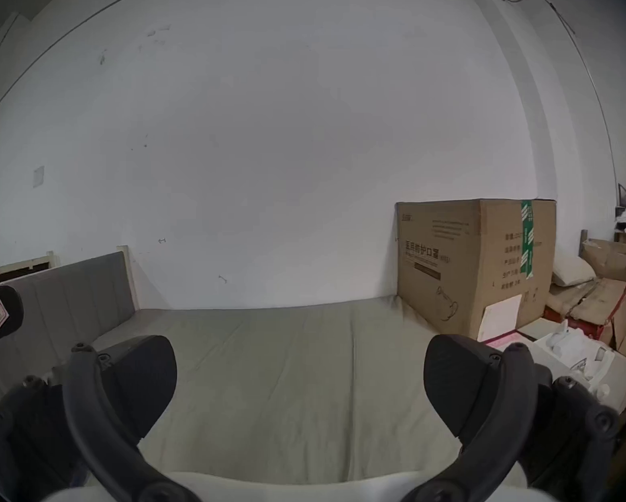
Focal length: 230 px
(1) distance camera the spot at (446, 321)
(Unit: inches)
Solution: ~29.2 in
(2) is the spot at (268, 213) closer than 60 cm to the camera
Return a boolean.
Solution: False
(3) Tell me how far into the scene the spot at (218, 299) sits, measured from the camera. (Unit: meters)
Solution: ~1.128 m
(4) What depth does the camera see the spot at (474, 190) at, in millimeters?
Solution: ~1162 mm
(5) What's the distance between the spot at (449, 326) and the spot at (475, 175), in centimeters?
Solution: ~99.4 cm
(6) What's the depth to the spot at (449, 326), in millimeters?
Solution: ~719 mm
